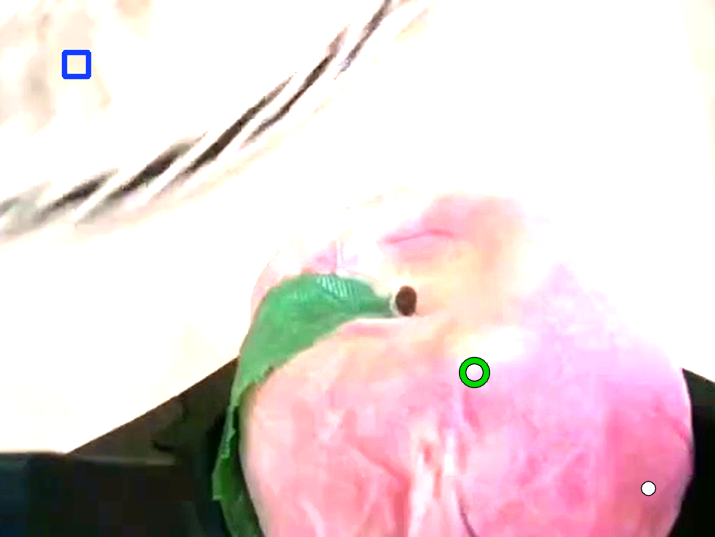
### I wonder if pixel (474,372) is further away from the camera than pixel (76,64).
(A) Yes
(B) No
B

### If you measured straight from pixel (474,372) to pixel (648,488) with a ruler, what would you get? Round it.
3 centimetres

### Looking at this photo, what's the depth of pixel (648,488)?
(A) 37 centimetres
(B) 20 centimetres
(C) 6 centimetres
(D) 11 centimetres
C

